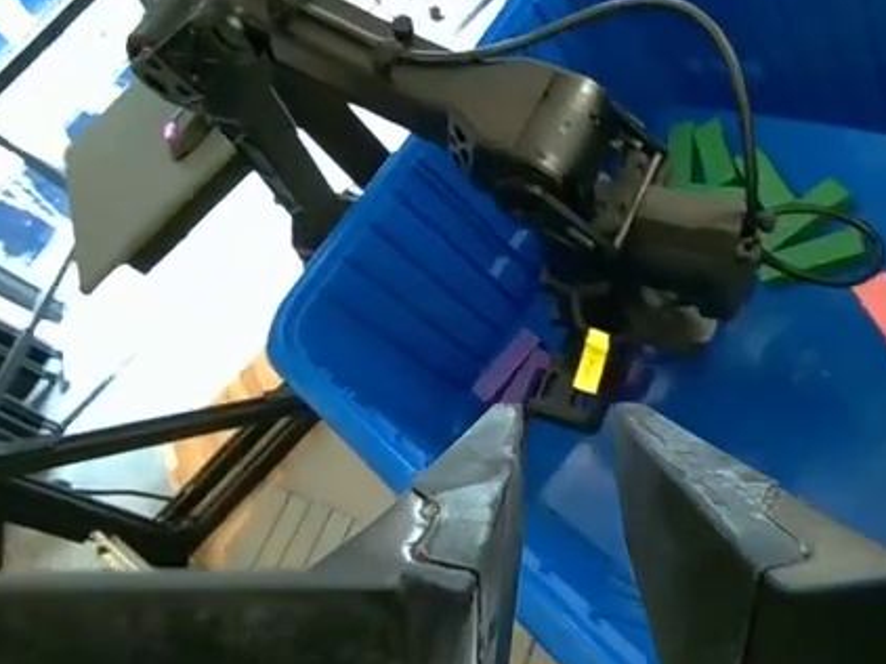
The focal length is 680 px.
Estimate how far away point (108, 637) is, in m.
0.035
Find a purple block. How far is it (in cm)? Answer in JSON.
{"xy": [525, 341], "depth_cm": 59.7}
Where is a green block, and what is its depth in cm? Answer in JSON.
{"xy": [828, 251], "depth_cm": 49.4}
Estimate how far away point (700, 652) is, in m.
0.071
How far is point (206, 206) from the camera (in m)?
0.901
